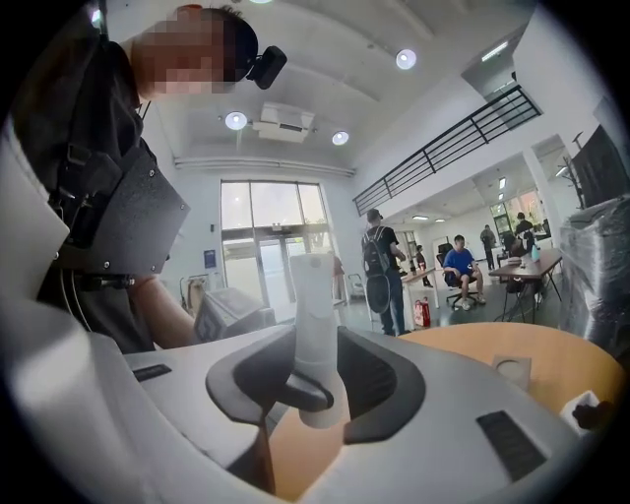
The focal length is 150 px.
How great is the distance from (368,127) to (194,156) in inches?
298.05

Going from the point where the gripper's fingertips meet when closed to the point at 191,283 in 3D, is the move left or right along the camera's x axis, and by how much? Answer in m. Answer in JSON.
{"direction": "left", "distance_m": 3.610}

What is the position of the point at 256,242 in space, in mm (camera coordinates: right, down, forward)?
(-2268, -244, 5428)

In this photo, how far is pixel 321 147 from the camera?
6.606 meters

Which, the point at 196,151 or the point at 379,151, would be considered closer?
the point at 196,151

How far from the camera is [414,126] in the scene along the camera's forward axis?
3.912 metres

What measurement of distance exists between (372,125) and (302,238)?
6.103m

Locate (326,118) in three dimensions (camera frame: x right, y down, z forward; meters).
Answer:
(0.437, -5.489, 5.044)

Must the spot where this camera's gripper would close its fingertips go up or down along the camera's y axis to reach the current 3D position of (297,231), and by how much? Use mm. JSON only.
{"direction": "up", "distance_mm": 792}

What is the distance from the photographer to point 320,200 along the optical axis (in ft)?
23.379

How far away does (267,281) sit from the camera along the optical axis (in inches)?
211.72

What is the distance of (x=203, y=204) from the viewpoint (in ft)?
14.585

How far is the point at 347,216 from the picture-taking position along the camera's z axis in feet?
23.659

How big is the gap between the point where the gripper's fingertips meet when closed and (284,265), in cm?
586.8

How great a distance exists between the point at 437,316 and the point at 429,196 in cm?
379.4

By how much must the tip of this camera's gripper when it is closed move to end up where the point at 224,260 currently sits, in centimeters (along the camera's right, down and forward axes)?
(-323.5, 35.2, 469.5)

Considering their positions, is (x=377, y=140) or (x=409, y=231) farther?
(x=409, y=231)

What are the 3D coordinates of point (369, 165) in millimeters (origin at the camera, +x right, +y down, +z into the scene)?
(2535, -3931, 6250)

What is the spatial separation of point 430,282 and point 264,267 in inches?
290.08

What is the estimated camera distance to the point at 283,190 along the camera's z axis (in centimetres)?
631.8

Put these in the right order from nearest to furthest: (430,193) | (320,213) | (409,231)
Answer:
(430,193), (320,213), (409,231)

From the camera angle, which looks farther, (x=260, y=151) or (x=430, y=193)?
(x=260, y=151)

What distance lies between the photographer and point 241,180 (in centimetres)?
550.9

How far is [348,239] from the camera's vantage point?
22.867 ft

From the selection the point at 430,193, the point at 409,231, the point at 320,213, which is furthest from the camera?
the point at 409,231

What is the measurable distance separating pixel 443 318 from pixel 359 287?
4.224m

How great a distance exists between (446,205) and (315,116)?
7106 mm
